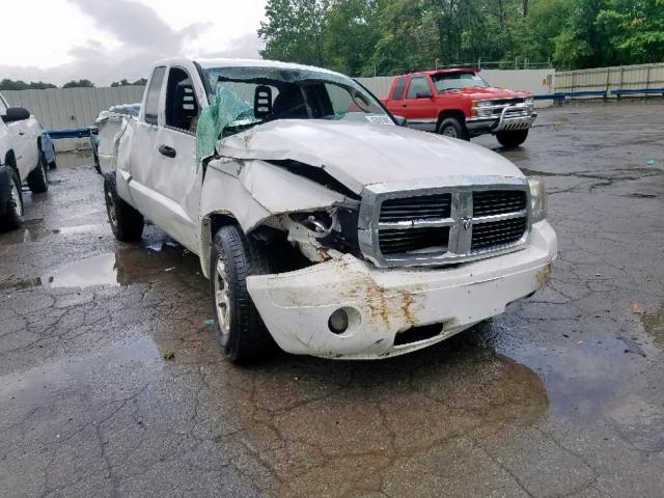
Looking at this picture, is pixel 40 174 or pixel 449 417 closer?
pixel 449 417

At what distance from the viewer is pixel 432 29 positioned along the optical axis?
41.7 m

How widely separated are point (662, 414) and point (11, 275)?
5.49 meters

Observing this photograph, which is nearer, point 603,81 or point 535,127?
point 535,127

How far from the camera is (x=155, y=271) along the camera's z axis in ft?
17.8

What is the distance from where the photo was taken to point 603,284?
14.7 feet

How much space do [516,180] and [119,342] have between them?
8.97ft

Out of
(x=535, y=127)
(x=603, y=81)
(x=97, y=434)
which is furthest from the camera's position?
(x=603, y=81)

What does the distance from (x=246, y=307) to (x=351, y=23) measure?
210ft

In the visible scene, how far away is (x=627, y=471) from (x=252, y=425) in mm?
1671

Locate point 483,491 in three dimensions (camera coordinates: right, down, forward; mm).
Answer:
(610, 972, 2311)

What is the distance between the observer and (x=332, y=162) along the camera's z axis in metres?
2.87

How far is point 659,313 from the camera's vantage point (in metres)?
3.92

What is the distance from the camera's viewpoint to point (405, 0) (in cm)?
4069

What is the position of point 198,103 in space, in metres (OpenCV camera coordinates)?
(-0.94, -1.03, 4.07)

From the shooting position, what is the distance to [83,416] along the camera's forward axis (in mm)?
2984

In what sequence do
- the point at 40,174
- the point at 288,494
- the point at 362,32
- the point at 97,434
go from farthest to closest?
the point at 362,32, the point at 40,174, the point at 97,434, the point at 288,494

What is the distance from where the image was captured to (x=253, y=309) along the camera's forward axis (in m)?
3.12

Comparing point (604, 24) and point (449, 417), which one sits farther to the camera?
point (604, 24)

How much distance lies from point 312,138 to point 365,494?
6.18ft

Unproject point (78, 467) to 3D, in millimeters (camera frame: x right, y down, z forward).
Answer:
(-1130, 973, 2564)

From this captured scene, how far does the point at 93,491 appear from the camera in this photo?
240 cm

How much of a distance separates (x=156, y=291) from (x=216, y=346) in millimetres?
1385
